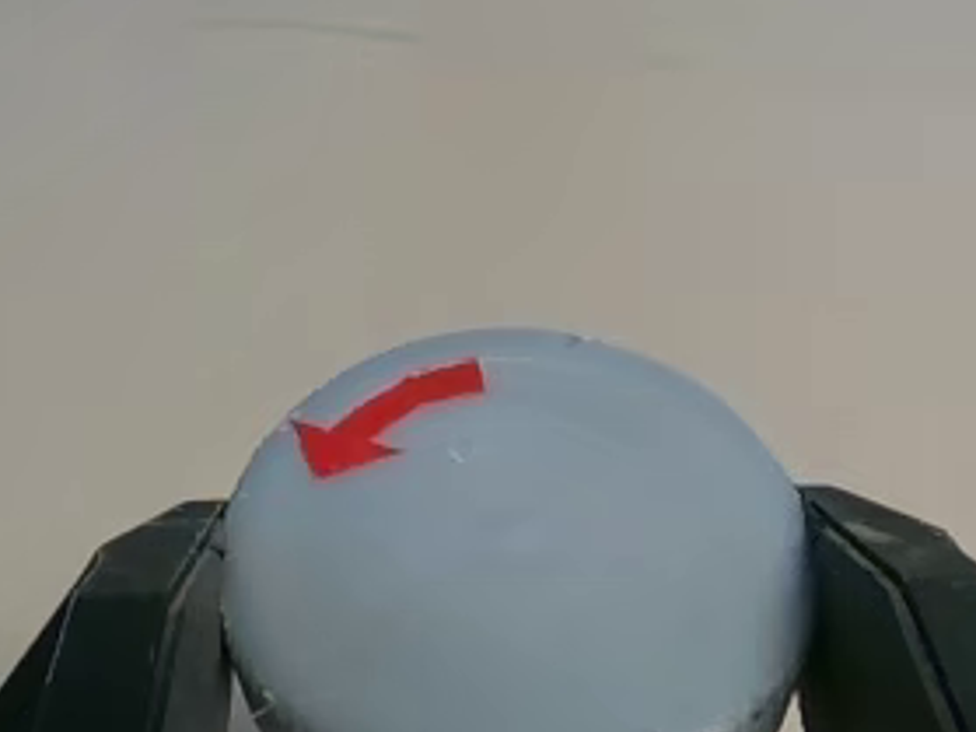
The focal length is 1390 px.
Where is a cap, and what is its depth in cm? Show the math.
Position in the image: (515, 558)
Opposite edges: (225, 595), (806, 595)
Apparent size = 806 − 225 = 581 px
Real size ≈ 4.9 cm
Distance from the camera = focal length × real size / apparent size = 1390 × 4.9 / 581 = 11.7 cm
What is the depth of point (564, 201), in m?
0.35
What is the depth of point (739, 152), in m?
0.35
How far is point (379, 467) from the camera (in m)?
0.12
